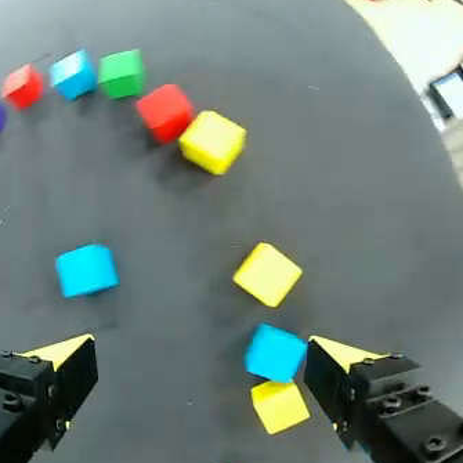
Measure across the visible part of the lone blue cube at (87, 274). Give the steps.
Physical size ≈ 3.3 cm
Endpoints: (80, 248), (92, 294)
Size in pixels = sqrt((92 - 80)^2 + (294 - 248)^2) = 48 px
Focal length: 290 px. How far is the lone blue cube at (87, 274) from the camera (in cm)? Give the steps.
Distance from the camera = focal length * physical size / size in pixels = 290 * 3.3 / 48 = 19.9 cm
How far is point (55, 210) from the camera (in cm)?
23.2
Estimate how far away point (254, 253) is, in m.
0.18
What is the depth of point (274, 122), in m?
0.22
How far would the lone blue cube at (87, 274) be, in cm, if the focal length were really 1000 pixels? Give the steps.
Distance from the camera = focal length * physical size / size in pixels = 1000 * 3.3 / 48 = 68.8 cm
